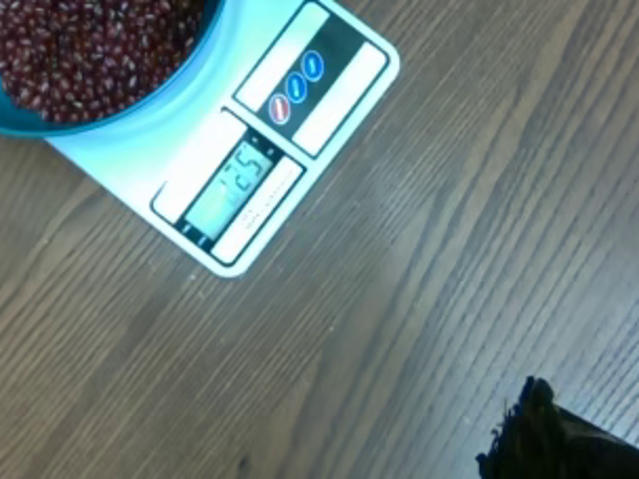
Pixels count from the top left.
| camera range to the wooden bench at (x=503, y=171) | 38.2 cm |
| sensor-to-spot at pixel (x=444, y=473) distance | 38.2 cm |
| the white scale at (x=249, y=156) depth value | 35.9 cm |
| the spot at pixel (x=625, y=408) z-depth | 38.5 cm |
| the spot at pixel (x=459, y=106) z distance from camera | 38.1 cm |
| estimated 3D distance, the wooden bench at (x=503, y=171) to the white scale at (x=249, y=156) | 13.4 cm |
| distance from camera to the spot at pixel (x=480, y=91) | 38.2 cm |
